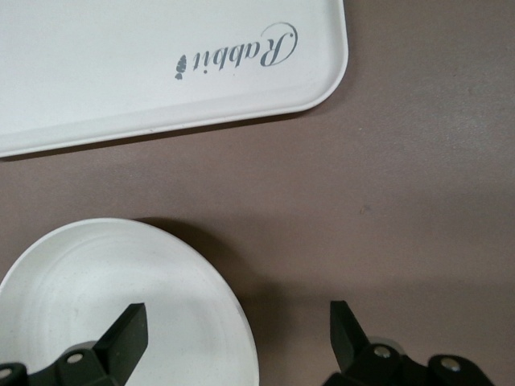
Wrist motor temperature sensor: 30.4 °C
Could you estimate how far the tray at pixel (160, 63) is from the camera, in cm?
21.9
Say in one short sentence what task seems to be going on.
The open gripper seems to be reaching toward a round white dish, perhaps to move it.
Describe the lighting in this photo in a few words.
Rather dim, with soft shadows
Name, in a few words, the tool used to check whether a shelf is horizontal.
A spirit level
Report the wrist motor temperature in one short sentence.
The wrist motor temperature is 30.4 °C.
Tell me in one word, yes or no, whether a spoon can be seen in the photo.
No
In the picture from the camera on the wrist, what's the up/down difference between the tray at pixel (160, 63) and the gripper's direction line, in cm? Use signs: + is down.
-14.5
